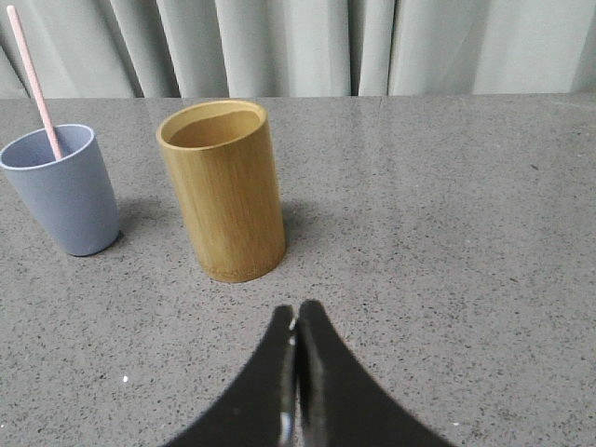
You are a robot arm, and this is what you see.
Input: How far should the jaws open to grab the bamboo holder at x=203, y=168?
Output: 7.6 centimeters or so.
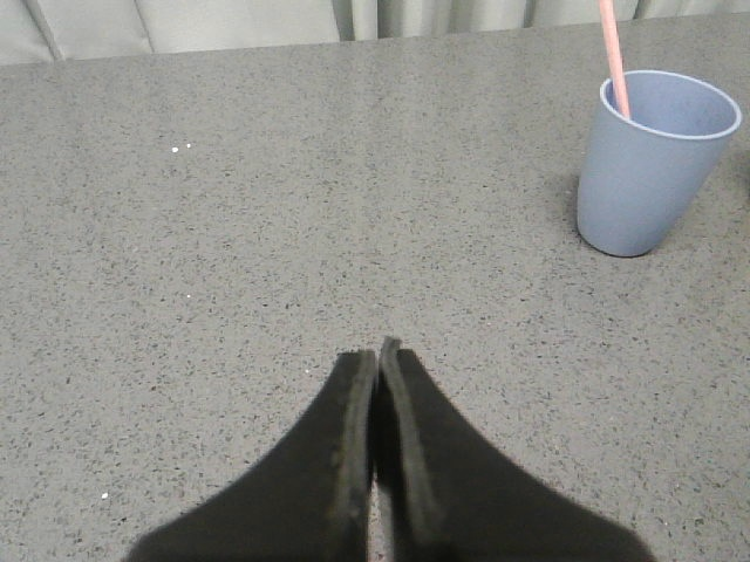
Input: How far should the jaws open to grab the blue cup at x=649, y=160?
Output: 7.2 centimeters or so.
